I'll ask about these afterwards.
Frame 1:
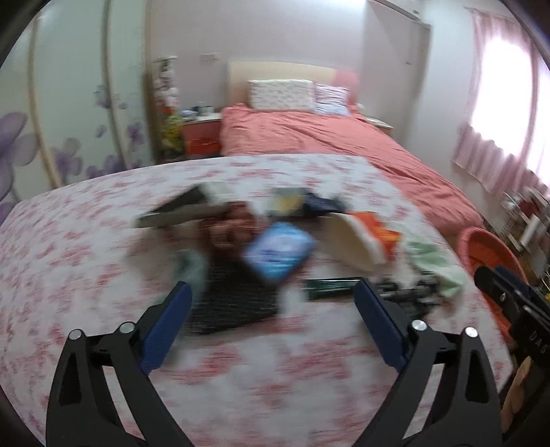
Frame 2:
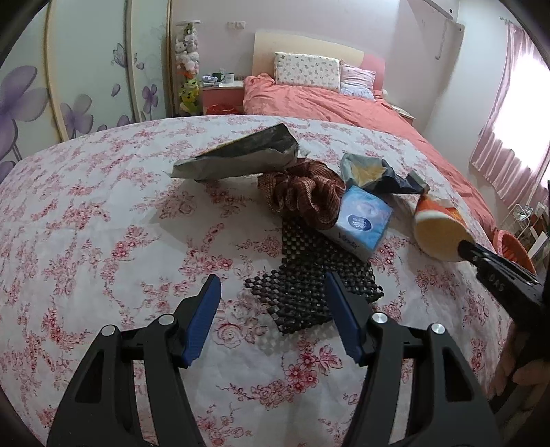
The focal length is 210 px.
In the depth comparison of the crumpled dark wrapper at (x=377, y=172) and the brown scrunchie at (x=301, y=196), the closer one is the brown scrunchie.
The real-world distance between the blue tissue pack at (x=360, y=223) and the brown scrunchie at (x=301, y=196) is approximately 0.059 m.
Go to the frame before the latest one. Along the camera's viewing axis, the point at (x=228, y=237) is 0.213 m out.
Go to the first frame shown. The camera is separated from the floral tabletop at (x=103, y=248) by 0.234 m.
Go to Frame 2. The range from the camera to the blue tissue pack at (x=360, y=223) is 0.171 m.
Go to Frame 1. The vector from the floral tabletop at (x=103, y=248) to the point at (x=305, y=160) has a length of 0.429 m.
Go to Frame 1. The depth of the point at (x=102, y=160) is 1.074 m.
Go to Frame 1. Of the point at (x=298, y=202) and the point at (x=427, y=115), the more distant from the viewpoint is the point at (x=427, y=115).
